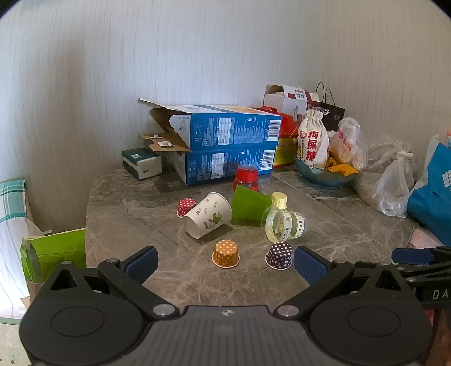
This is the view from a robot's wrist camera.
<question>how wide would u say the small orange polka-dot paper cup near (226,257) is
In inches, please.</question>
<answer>1.7 inches</answer>
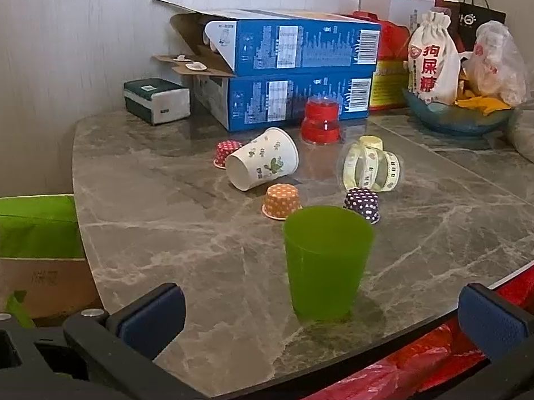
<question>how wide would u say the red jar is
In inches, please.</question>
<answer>2.2 inches</answer>
